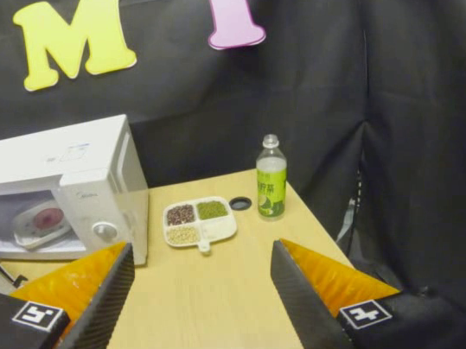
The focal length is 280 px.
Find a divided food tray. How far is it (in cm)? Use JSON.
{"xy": [191, 231], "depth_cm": 57.5}
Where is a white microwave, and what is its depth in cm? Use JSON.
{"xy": [41, 200], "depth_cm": 63.0}
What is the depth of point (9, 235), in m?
0.538
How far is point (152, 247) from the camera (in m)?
0.556
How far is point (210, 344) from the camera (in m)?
0.309
